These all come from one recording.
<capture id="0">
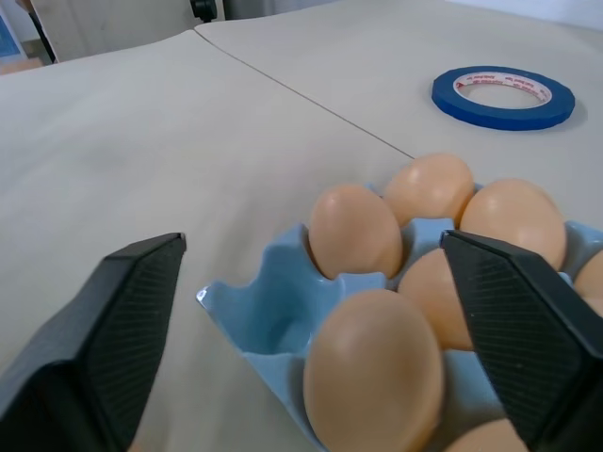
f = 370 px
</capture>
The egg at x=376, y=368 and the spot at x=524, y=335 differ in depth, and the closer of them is the spot at x=524, y=335.
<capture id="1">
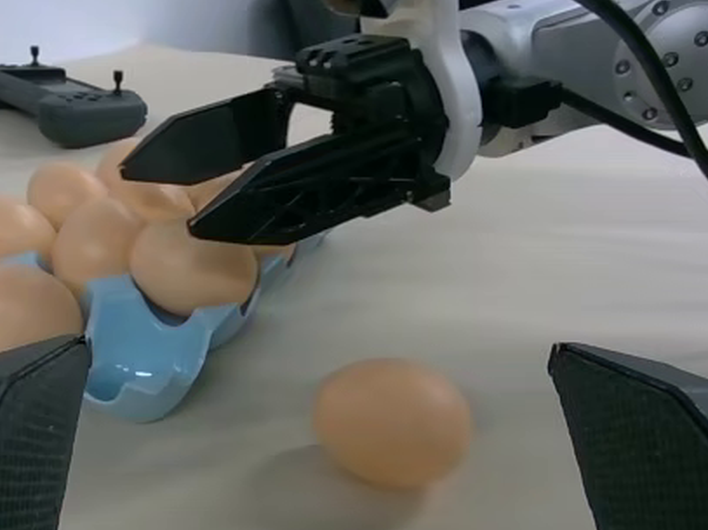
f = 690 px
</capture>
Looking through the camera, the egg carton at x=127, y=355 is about 9 inches away.
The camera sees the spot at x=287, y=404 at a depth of 10 inches.
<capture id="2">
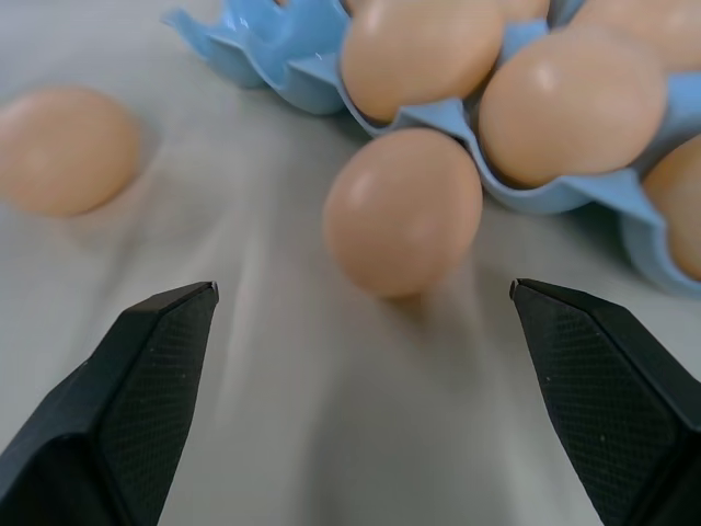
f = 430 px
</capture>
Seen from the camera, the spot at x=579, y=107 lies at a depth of 4 inches.
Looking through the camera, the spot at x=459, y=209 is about 4 inches away.
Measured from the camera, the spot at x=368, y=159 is 4 inches away.
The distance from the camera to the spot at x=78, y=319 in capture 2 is 5 inches.
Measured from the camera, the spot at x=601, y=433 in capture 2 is 3 inches away.
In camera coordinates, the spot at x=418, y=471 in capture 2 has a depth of 4 inches.
